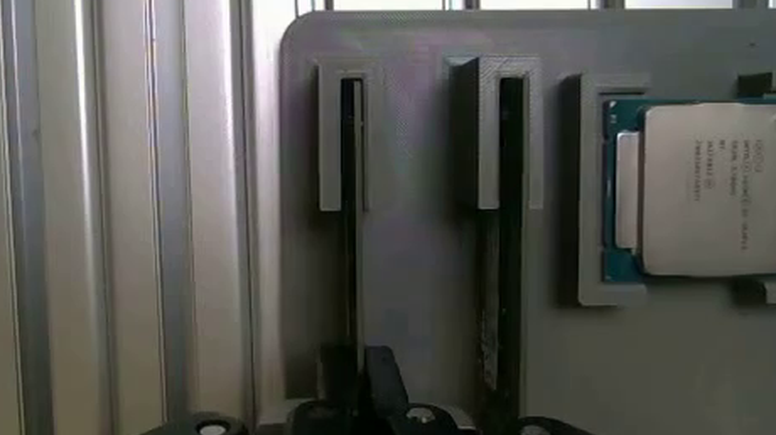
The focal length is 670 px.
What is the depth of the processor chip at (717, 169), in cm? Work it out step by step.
Actual size ≈ 4.2 cm
Edges: (717, 103), (717, 275)
Apparent size = 275 − 103 = 172 px
Distance = focal length × actual size ÷ apparent size = 670 × 4.2 ÷ 172 = 16.4 cm
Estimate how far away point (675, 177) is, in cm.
15.9
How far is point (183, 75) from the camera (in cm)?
18.2
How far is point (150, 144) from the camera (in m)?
0.182
